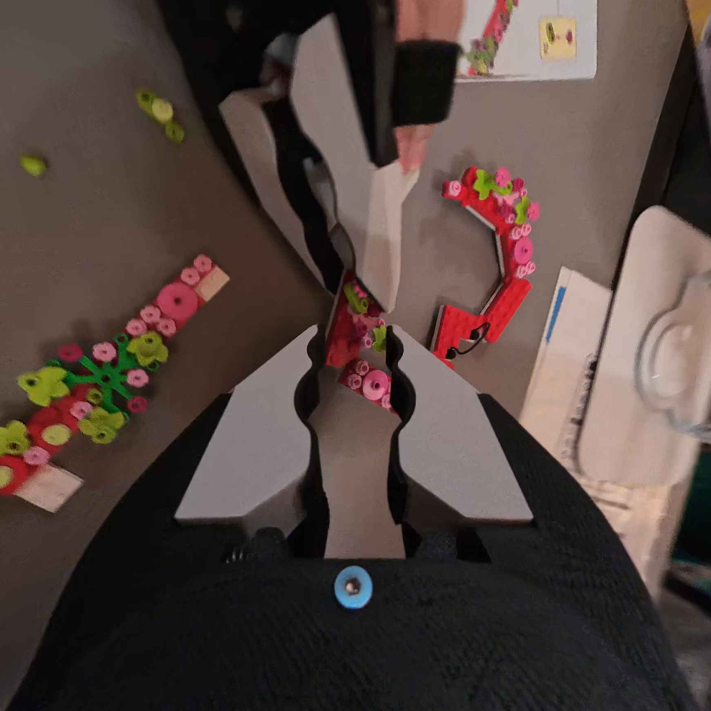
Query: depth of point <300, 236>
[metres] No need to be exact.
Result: 0.15
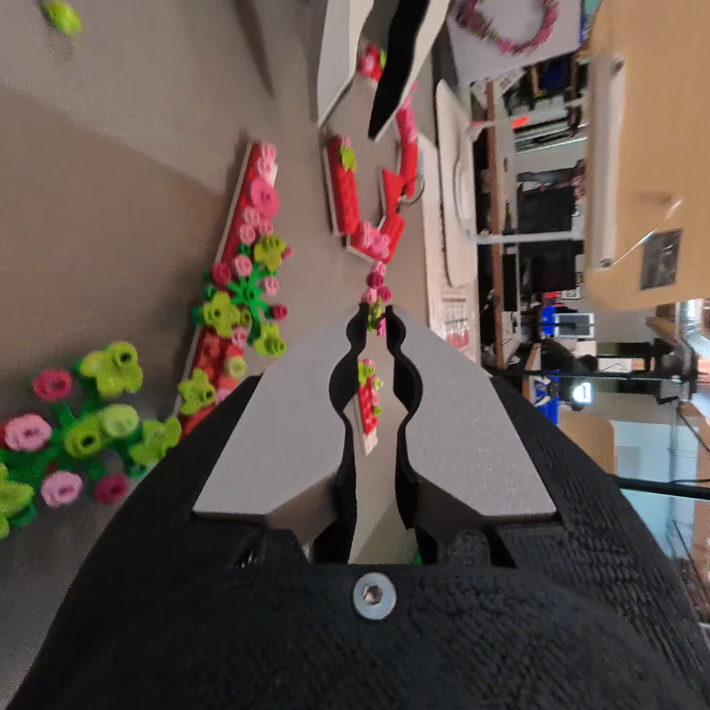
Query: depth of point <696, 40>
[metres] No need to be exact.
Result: 0.31
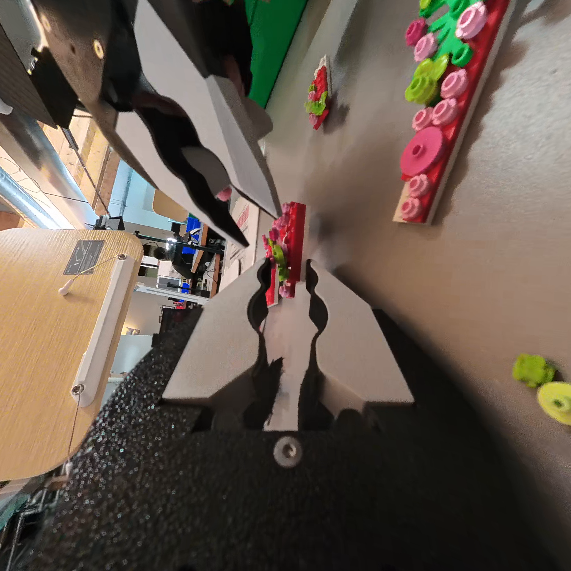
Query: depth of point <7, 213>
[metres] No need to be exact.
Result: 3.40
